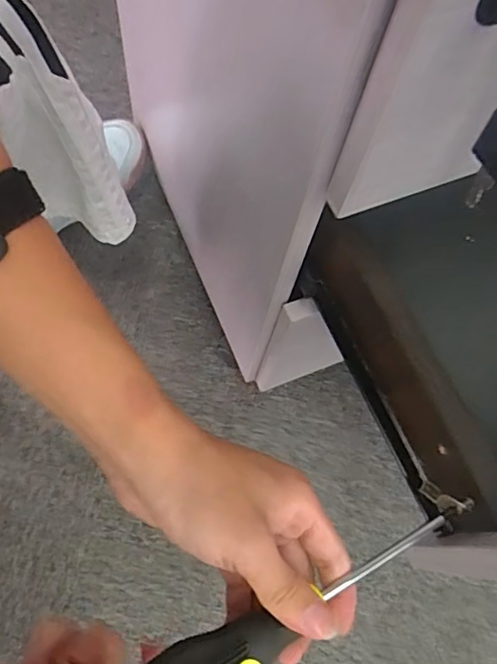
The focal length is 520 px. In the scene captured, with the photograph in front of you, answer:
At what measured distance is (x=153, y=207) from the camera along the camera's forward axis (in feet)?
2.437

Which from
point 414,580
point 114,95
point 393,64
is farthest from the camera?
point 114,95

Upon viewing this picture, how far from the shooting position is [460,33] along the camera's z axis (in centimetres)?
19.9

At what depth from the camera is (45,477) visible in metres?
0.581

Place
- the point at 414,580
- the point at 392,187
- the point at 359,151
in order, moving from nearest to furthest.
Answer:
the point at 359,151, the point at 392,187, the point at 414,580

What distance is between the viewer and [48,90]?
1.140 ft

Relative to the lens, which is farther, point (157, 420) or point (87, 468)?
point (87, 468)

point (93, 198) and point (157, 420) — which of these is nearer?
point (157, 420)

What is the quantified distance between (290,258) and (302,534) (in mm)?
187

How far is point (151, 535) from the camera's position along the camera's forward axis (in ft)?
1.864

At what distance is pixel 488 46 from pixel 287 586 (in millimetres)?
233

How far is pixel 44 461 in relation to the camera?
58.9 cm

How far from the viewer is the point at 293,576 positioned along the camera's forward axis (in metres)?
0.240

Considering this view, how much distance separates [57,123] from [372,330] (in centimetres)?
27.0

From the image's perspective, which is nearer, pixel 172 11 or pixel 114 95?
pixel 172 11

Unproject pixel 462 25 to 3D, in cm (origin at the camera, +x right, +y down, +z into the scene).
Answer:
(7.3, -10.5, 19.5)

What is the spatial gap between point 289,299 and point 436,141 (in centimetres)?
18.2

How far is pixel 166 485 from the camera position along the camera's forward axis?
0.741ft

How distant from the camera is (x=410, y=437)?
332 mm

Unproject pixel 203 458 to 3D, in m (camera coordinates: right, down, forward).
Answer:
(-0.021, 0.058, 0.230)

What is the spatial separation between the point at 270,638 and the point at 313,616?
0.023 meters

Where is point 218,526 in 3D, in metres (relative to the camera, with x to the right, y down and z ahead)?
(-0.013, 0.085, 0.219)

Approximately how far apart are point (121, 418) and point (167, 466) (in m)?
0.029
